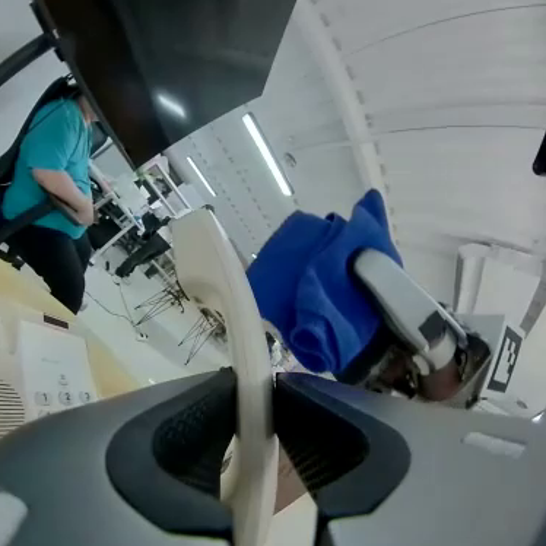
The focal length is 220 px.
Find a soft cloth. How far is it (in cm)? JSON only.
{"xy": [304, 288], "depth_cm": 13.7}
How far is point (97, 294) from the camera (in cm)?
204.1
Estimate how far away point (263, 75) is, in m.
0.770
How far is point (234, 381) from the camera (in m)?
0.099
